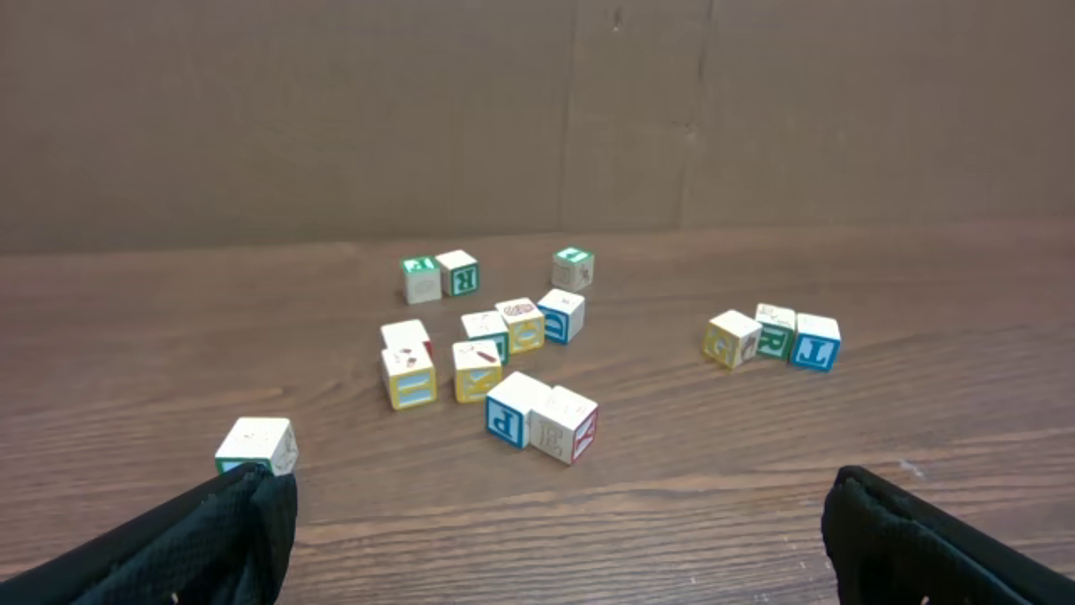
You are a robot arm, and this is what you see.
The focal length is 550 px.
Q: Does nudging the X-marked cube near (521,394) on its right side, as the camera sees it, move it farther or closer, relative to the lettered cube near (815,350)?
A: farther
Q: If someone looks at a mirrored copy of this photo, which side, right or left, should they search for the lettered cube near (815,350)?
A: left
